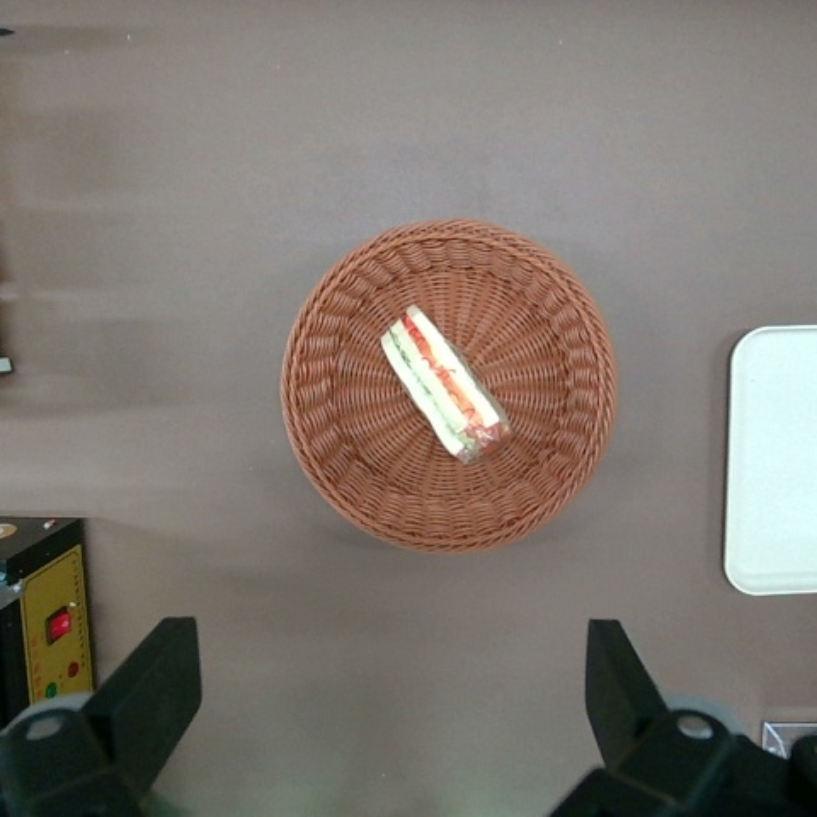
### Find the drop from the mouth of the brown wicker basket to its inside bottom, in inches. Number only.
1.7

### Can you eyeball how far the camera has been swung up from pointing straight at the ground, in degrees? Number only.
9

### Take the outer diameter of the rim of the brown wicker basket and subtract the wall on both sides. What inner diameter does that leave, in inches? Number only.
10.8

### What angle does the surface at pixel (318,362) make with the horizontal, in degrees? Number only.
53

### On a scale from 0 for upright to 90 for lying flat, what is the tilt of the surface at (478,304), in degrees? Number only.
88

